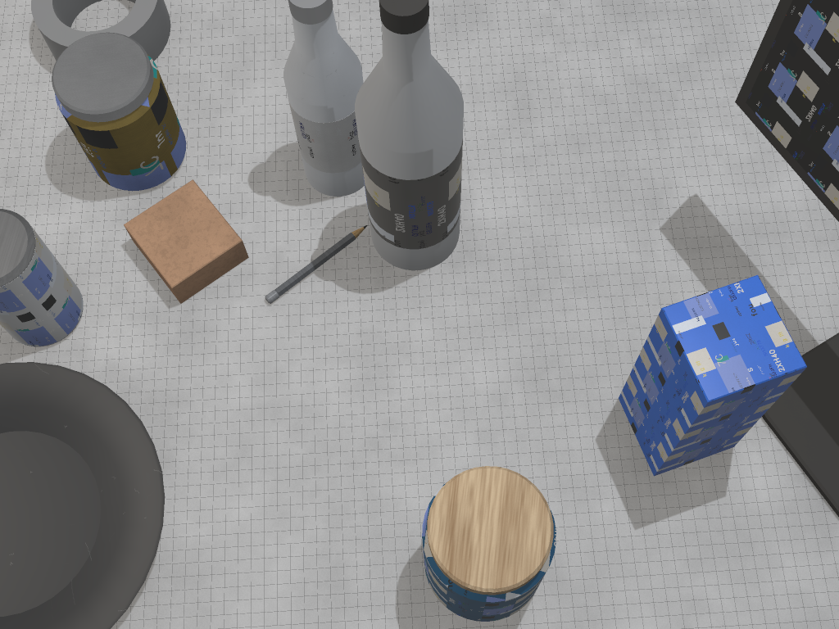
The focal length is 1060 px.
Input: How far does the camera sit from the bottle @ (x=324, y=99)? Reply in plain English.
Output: Maybe 793 millimetres.
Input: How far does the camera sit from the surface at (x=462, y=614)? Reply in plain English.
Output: Maybe 765 millimetres.
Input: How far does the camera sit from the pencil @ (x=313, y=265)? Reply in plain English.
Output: Maybe 890 millimetres.
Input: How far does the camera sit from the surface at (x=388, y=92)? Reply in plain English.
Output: Maybe 695 millimetres.
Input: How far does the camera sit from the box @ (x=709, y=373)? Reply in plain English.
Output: Maybe 661 millimetres.
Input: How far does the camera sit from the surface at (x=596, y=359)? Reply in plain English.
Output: Maybe 860 millimetres.
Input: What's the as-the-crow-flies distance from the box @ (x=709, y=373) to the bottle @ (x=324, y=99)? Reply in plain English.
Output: Close to 346 millimetres.
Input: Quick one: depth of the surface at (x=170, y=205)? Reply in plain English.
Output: About 886 millimetres from the camera.
